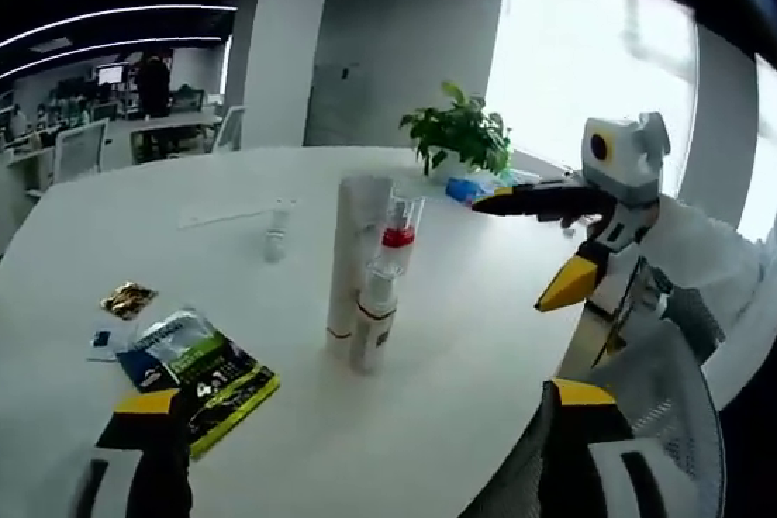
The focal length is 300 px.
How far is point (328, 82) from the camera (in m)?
3.482
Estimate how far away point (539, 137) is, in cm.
198.0
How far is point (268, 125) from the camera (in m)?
2.738
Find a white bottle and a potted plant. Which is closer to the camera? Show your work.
White bottle: at (376, 307), depth ≈ 24.0 cm
Potted plant: at (460, 140), depth ≈ 90.3 cm
Comparison: 24.0 < 90.3
Closer: white bottle
